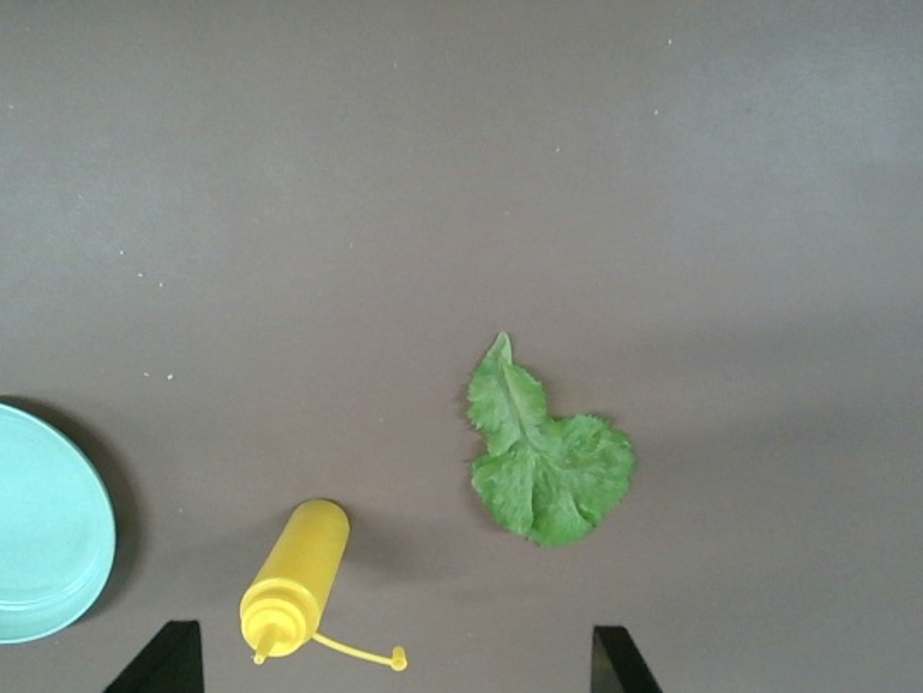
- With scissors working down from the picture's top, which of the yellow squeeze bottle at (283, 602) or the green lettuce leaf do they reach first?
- The green lettuce leaf
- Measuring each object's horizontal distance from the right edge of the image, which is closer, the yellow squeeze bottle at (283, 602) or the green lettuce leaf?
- The green lettuce leaf
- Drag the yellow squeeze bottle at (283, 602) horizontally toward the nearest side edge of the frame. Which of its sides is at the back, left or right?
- Right
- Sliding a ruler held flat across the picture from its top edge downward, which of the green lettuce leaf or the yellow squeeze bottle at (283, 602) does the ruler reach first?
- The green lettuce leaf
